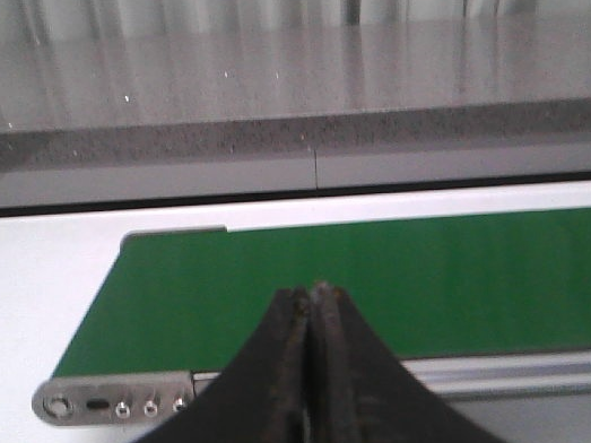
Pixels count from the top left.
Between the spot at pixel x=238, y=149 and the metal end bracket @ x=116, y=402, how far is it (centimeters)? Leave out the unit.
34.9

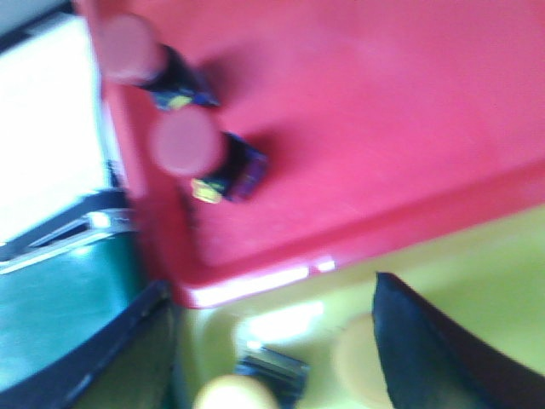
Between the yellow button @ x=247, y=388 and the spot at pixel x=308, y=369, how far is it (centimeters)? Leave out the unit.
7.8

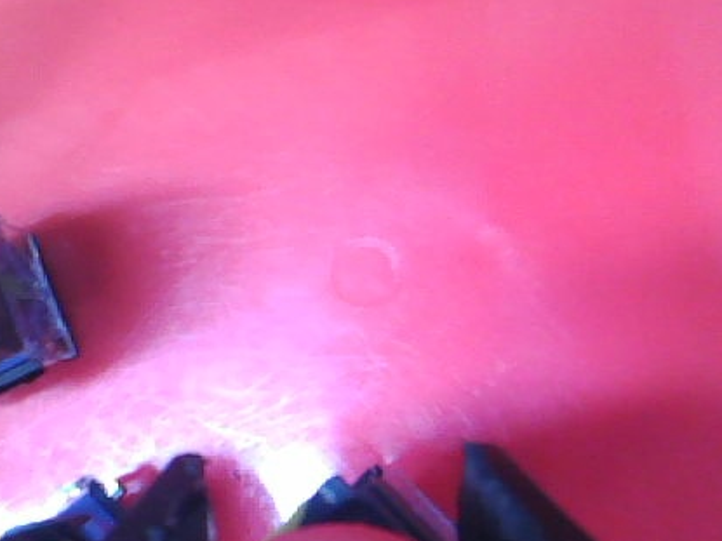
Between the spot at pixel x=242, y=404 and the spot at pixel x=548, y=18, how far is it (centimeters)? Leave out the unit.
10.8

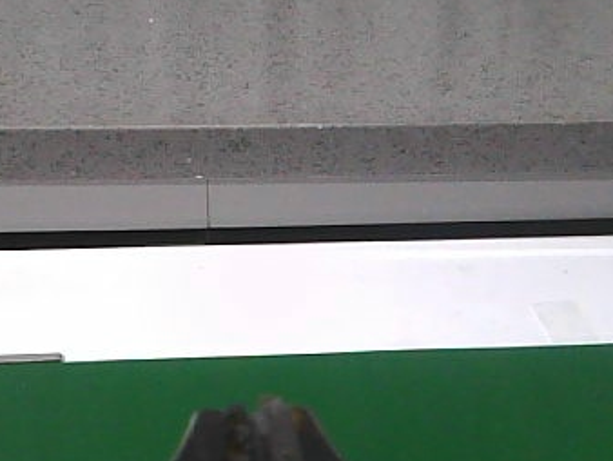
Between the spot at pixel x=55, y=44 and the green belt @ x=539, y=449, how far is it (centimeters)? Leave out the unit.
47.4

